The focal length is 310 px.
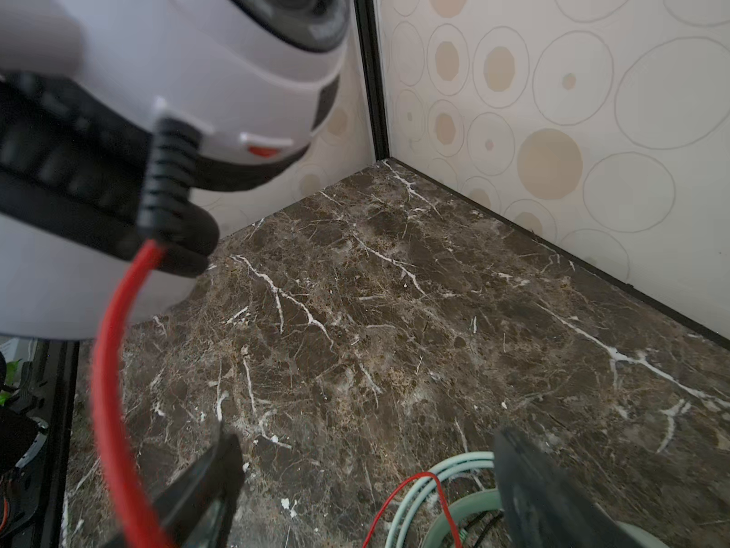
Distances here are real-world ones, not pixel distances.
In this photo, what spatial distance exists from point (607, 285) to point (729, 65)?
0.245 metres

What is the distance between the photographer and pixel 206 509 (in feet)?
0.255

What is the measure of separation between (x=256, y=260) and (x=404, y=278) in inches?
11.33

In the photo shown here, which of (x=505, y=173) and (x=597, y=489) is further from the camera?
(x=505, y=173)

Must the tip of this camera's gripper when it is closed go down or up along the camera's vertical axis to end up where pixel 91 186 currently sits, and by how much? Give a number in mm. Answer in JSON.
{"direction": "up", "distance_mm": 69}

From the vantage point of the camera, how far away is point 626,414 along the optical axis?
316 millimetres

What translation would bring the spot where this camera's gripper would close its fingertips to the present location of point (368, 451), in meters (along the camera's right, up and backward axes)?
(0.004, -0.131, -0.241)

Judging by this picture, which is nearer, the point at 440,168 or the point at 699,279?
the point at 699,279

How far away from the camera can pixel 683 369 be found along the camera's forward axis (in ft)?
1.098

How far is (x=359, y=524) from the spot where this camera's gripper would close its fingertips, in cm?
26.5

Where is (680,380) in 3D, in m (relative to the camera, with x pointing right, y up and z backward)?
(0.343, -0.108, -0.328)

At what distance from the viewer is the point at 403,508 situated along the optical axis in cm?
27.1

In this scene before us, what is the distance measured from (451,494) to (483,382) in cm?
11.8

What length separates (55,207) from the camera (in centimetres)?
7.1

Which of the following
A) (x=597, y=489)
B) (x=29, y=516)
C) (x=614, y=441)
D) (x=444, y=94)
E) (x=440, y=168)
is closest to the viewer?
(x=597, y=489)

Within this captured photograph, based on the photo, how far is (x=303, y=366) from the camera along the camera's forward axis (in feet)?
1.372

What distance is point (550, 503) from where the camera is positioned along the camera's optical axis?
67mm

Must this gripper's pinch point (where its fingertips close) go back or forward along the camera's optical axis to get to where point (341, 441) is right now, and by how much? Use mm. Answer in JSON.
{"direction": "forward", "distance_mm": 252}

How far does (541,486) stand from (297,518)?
0.315 meters

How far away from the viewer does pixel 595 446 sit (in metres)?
0.303

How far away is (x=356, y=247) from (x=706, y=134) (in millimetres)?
460

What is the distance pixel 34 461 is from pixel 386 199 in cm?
63.6

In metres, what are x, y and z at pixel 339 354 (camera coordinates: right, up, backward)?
(-0.035, -0.103, -0.422)

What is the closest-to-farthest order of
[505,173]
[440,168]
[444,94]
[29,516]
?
[29,516] < [505,173] < [444,94] < [440,168]

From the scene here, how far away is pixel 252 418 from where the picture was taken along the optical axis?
383mm

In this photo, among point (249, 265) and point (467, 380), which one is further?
point (249, 265)

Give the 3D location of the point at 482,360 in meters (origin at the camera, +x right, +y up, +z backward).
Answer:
(0.146, -0.101, -0.380)
